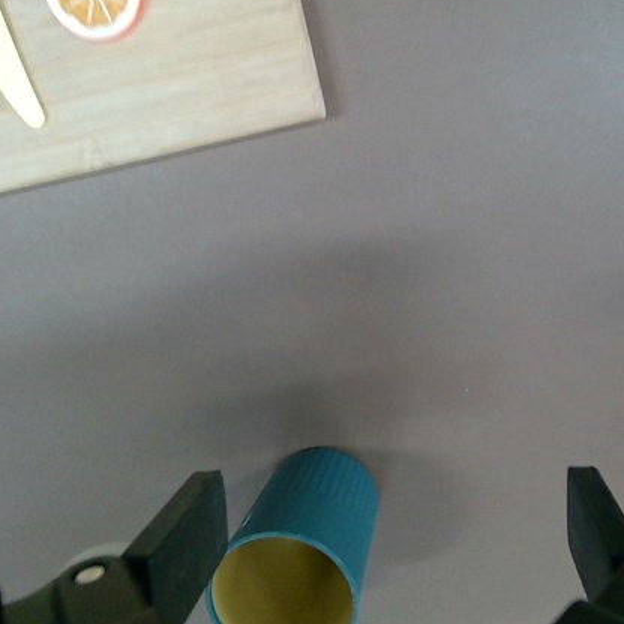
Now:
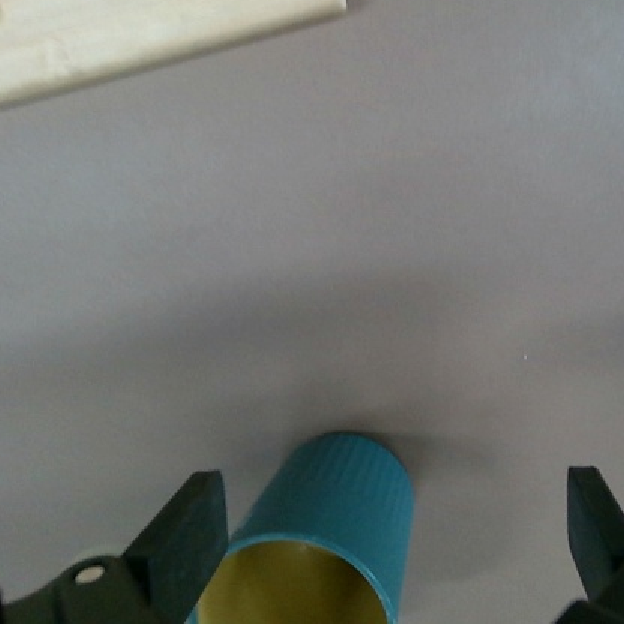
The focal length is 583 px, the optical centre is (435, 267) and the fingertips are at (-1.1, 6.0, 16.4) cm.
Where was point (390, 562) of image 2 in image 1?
[356, 551]
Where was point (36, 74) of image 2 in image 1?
[75, 164]
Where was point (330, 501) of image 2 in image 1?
[311, 505]
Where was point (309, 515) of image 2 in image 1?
[296, 515]
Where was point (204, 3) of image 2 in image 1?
[212, 113]
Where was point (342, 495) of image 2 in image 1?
[320, 500]
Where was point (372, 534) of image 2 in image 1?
[343, 530]
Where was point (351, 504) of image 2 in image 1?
[327, 507]
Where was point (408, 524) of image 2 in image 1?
[372, 519]
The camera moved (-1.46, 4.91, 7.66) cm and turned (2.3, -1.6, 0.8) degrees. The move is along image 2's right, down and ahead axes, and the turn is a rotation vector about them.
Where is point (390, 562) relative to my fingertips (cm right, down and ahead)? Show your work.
Same point in image 1: (356, 551)
Lens distortion: small, but there's too little parallax to triangulate reliably
Depth by eye: about 24.2 cm
Right of the camera = (x - centre x) * depth / focal length = (390 - 435) * 24.2 / 583 = -1.9 cm
Down from the camera = (y - centre y) * depth / focal length = (562 - 267) * 24.2 / 583 = 12.2 cm
Offset = (right, down, depth) - fingertips = (-1.9, 12.2, 24.2) - (-1.1, 6.0, 16.4) = (-0.8, 6.2, 7.8) cm
Would the fingertips close on that exact spot? no
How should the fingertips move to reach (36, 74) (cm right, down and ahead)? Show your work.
Same point in image 1: (75, 164)
Lens distortion: small
With the camera's turn undone = (75, 164) rotated by (-2.3, 1.6, -0.8) degrees = (98, 194)
Disparity in y = 194 - 74 = 120 px
Pixels from centre = 194 - 267 = -73 px
Depth = (focal length * move down - pixels from centre * move ahead) / disparity = (583 * 4.91 - (-73) * 7.66) / 120 = (2862.53 - (-559.18)) / 120 = 3421.71 / 120 = 28.5 cm
Right of the camera: about -19.8 cm
Down from the camera: about -9.6 cm
Offset = (right, down, depth) - fingertips = (-19.8, -9.6, 28.5) - (-1.1, 6.0, 16.4) = (-18.7, -15.6, 12.1) cm
Would the fingertips close on that exact spot? no
